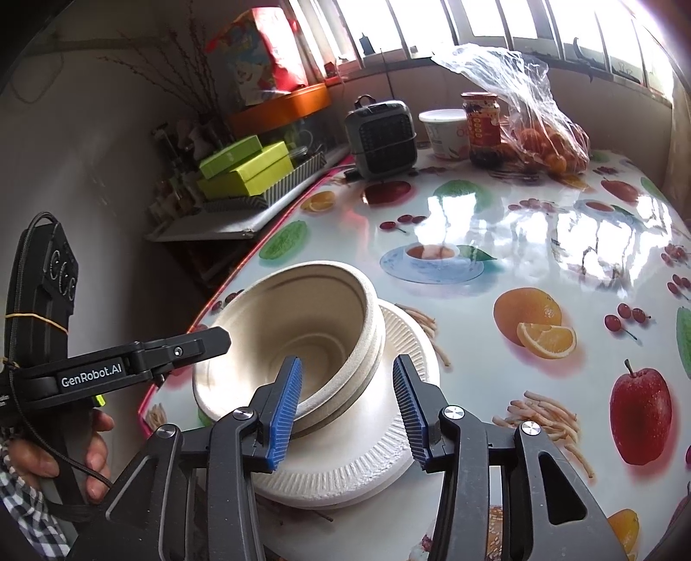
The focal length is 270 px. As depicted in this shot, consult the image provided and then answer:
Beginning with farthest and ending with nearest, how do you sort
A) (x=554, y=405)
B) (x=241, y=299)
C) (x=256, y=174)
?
(x=256, y=174)
(x=241, y=299)
(x=554, y=405)

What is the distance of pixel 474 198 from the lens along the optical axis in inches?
12.64

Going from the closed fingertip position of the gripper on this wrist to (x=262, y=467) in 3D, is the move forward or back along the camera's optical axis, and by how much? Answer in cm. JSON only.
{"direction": "back", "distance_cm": 6.6}

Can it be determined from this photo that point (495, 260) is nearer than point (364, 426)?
No

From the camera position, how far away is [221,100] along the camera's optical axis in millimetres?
682

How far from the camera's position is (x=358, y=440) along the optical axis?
5.78 inches

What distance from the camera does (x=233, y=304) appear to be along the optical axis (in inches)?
7.76

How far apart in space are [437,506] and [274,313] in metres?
0.184

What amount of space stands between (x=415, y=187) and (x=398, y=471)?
383 mm

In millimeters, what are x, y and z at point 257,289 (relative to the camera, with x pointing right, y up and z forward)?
(-69, 3, 204)

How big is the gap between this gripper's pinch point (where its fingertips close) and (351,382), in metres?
0.013

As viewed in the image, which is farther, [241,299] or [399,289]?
[399,289]

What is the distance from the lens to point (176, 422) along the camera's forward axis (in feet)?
0.717

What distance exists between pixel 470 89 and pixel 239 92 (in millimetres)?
648

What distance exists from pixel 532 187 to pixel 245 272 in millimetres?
446

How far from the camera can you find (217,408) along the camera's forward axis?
129 millimetres

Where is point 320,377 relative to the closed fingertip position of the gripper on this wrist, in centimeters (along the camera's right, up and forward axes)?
(-1.8, -2.2, 4.9)

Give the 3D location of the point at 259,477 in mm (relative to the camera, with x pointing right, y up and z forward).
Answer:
(-54, -118, 134)

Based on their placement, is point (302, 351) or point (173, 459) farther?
point (302, 351)

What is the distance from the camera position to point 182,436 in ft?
0.213

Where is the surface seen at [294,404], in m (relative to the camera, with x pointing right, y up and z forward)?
(-0.020, -0.044, 0.098)

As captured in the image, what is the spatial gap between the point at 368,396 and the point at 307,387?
4.2cm

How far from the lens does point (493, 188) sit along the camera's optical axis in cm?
32.6

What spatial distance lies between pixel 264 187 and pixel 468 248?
1.546 feet

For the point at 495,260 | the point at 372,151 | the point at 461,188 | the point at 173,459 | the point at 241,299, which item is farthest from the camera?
the point at 372,151

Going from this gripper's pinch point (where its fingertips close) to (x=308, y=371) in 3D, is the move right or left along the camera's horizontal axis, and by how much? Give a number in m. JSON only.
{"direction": "left", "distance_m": 0.027}

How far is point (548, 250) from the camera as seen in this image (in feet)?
0.720
